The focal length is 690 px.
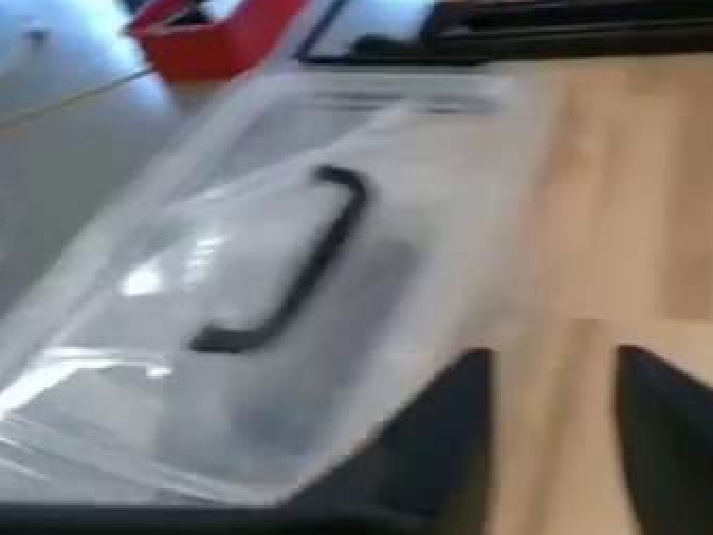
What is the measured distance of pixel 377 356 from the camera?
1.452 ft

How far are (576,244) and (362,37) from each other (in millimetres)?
344

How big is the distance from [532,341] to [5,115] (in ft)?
10.00

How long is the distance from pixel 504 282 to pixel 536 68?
0.25m

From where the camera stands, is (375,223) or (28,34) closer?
(375,223)

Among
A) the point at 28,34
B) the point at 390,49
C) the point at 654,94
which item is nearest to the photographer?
the point at 654,94

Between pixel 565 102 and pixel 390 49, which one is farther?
pixel 390 49

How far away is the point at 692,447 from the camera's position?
0.07m

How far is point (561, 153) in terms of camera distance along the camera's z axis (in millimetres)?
507

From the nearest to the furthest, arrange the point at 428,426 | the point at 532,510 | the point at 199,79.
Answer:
the point at 428,426 → the point at 532,510 → the point at 199,79

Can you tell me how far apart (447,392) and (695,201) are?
40.3cm

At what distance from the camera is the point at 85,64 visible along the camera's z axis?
10.146ft

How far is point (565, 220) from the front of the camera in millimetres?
459

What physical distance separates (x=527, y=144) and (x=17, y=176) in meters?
2.45

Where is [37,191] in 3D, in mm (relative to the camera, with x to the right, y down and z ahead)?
(-1040, -254, 2477)

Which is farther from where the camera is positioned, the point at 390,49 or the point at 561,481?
the point at 390,49

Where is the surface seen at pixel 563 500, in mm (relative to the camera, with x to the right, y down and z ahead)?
(105, 118, 335)

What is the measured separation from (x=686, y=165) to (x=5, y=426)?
0.42 m

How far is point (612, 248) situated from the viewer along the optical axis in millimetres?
427

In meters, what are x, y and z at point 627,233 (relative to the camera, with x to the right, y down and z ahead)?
(0.179, -0.022, 0.431)

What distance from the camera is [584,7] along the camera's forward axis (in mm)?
609

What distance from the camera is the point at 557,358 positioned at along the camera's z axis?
0.39 metres

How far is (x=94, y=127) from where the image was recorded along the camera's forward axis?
2.67 m
